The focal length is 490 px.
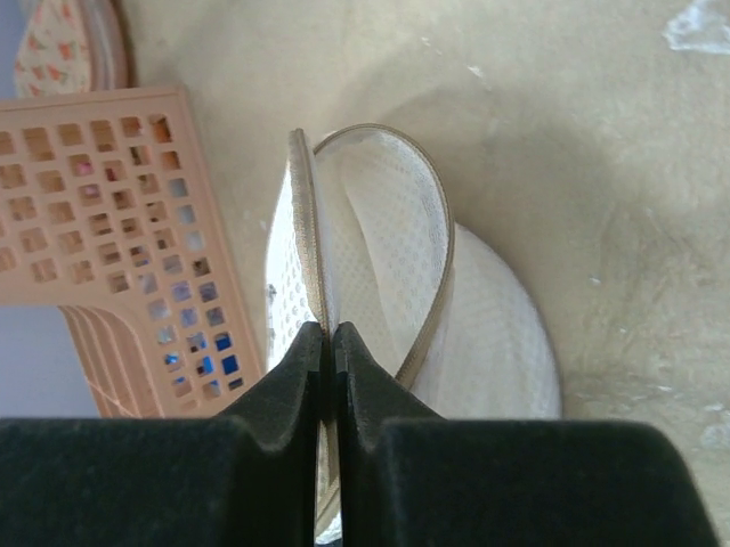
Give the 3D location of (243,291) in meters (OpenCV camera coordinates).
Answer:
(-0.098, 0.014, 0.392)

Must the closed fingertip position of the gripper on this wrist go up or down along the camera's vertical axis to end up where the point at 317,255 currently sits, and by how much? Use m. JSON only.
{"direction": "up", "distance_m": 0.023}

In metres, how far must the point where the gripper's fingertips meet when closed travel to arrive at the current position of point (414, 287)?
0.062

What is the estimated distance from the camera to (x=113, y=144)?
334 mm

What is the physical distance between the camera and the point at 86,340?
54.0 cm

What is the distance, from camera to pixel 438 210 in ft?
0.647

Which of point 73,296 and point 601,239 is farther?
point 73,296

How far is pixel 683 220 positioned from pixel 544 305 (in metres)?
0.059

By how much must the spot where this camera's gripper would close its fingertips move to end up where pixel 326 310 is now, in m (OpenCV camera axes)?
(-0.001, -0.007, -0.002)

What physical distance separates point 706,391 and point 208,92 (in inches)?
12.97

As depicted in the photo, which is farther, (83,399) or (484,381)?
(83,399)

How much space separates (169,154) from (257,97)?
0.102 meters

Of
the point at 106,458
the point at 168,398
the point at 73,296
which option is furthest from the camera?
the point at 168,398

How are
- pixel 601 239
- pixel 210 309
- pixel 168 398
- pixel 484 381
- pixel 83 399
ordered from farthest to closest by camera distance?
1. pixel 83 399
2. pixel 210 309
3. pixel 168 398
4. pixel 484 381
5. pixel 601 239

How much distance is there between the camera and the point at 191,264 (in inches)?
14.49

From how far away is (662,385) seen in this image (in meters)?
0.175

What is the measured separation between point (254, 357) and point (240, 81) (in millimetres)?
214

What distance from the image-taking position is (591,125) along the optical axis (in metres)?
0.167

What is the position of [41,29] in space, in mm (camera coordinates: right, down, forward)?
(-328, -249, 477)

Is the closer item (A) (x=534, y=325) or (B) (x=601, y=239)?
(B) (x=601, y=239)

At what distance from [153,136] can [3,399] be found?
21.03 inches

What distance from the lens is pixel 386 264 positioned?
209mm

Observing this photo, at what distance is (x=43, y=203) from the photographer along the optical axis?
0.994 ft

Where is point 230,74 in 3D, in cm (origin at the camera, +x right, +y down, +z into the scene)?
(-8.8, -13.0, 31.6)

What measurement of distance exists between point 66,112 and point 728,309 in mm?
365

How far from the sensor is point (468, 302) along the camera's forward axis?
20.1 centimetres

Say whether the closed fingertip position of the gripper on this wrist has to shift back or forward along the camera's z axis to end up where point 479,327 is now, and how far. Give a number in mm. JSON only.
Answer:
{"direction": "forward", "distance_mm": 52}
